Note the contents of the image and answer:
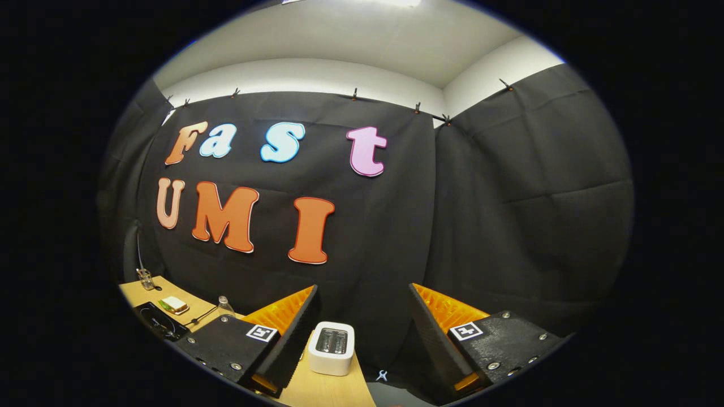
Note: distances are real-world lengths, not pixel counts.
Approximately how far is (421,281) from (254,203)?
32.55 inches

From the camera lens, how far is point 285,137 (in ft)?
2.472

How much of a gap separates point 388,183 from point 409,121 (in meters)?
0.484

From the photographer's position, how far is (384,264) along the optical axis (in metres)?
0.762

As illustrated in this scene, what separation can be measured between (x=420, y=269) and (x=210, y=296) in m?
1.033

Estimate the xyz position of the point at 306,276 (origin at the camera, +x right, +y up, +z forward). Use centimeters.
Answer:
(-21.0, -25.6, 72.1)

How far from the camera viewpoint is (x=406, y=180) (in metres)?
0.820

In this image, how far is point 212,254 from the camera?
25.47 inches

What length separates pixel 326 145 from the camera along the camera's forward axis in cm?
77.3

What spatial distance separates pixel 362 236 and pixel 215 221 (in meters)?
0.680

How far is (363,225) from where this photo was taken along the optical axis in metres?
0.771

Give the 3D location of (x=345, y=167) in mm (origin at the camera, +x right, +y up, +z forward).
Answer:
(-51, 267, 783)

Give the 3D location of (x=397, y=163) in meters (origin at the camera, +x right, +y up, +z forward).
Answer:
(0.186, 0.304, 0.812)

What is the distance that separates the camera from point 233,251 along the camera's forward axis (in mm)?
671

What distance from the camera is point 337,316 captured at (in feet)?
2.394

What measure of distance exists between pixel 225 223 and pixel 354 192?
0.599 m

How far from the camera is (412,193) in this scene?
80.6cm

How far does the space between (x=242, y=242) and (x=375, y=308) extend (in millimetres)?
668
